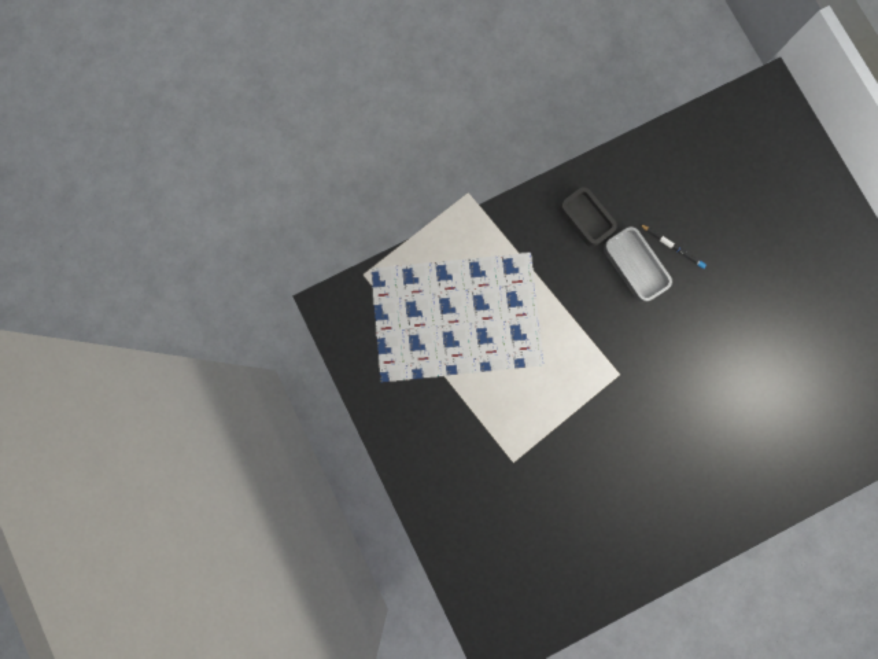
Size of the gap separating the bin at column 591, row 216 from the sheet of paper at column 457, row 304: 9.2 cm
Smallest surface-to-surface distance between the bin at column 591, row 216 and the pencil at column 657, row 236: 4.9 cm
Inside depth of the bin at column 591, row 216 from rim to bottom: 1.5 cm
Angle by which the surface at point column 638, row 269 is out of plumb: 90 deg
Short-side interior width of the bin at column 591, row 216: 4.5 cm
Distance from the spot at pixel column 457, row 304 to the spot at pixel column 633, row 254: 33.6 cm
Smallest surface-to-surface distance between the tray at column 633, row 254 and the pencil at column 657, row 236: 1.7 cm
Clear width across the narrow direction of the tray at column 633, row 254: 5.8 cm
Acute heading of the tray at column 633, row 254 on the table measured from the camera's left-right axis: 57 deg
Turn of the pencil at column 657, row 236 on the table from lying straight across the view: 35 deg
